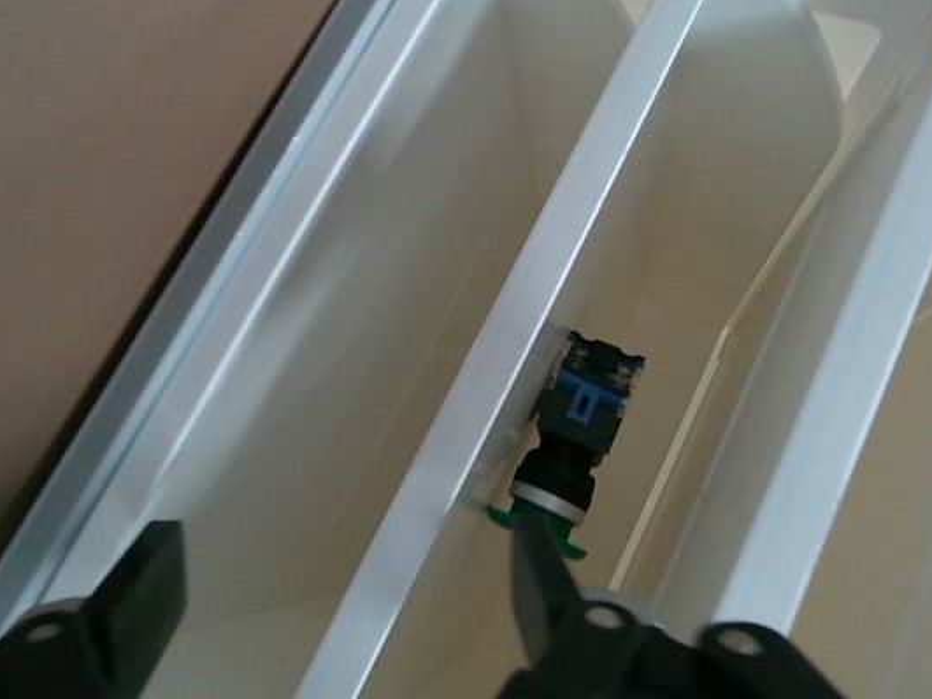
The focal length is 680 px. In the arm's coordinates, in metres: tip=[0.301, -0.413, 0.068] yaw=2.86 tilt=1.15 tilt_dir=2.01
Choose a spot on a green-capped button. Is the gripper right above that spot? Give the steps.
Green-capped button: pixel (573, 446)
Going straight down, the gripper lands at: (350, 542)
Offset right in the picture ≈ 0.094 m
Offset up in the picture ≈ -0.069 m, ignoring height (the point only appears above the landing spot because of the viewpoint)
Picture right, in the arm's axes = (cos(yaw), sin(yaw)) = (cos(2.86), sin(2.86)) = (-0.961, 0.278)
Picture up, in the arm's axes = (-sin(yaw), cos(yaw)) = (-0.278, -0.961)
Move = offset right × picture right + offset up × picture up = 0.094 × (-0.961, 0.278) + (-0.069) × (-0.278, -0.961) = (-0.071, 0.092) m
New position = tip + move = (0.301, -0.413) + (-0.071, 0.092) = (0.230, -0.321) m
Distance to move = √((-0.071)² + 0.092²) = 0.116 m
Lined up (within 0.02 m)? 0.116 ≥ 0.02, so no
